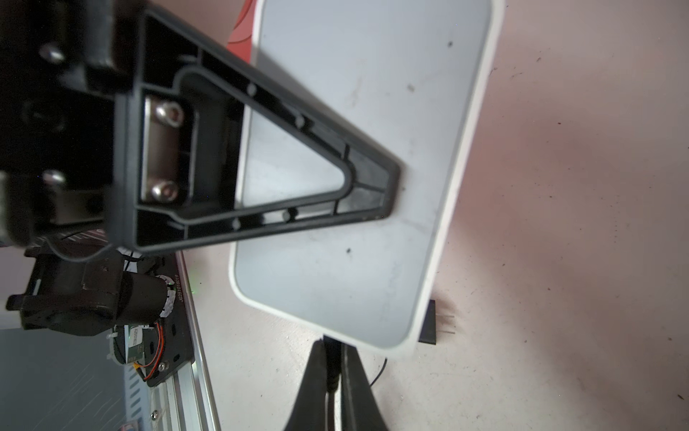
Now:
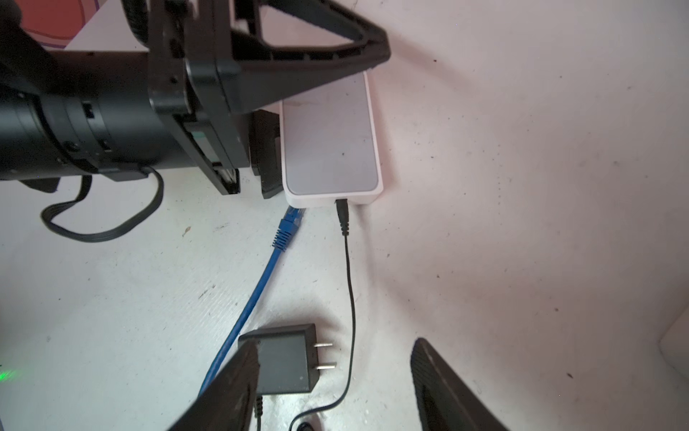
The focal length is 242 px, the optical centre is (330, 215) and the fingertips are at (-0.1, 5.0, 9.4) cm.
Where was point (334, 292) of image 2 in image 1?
[453, 284]
